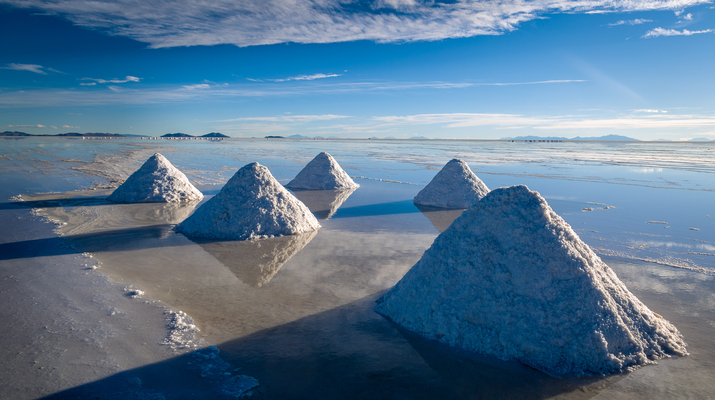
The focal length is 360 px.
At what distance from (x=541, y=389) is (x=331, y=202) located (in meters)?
8.68

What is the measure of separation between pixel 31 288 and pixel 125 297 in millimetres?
1303

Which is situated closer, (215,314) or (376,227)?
(215,314)

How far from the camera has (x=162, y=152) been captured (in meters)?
35.7

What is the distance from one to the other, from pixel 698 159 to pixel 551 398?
134ft

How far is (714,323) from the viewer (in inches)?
151

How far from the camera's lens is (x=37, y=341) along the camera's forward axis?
10.7ft

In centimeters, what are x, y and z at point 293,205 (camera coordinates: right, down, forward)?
(-132, 12, 751)

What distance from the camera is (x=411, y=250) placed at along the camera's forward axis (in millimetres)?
6238

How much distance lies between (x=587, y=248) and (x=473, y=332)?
1420mm

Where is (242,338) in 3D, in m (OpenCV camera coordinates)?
(-1.07, 1.29, 3.39)

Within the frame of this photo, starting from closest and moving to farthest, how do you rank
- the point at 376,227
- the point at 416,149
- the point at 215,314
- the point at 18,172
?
the point at 215,314, the point at 376,227, the point at 18,172, the point at 416,149

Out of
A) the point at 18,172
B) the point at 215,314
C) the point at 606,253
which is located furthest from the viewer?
the point at 18,172

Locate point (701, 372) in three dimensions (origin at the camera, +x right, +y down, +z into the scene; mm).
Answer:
(2849, 1428, 3014)

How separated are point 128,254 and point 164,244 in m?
0.66

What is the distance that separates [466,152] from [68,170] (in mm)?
37202

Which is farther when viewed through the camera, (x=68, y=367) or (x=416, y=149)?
(x=416, y=149)

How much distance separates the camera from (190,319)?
3.72 m

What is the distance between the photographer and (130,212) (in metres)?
8.88

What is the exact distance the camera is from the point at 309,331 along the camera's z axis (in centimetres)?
352

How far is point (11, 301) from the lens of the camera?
404 centimetres

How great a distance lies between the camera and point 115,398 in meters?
2.57
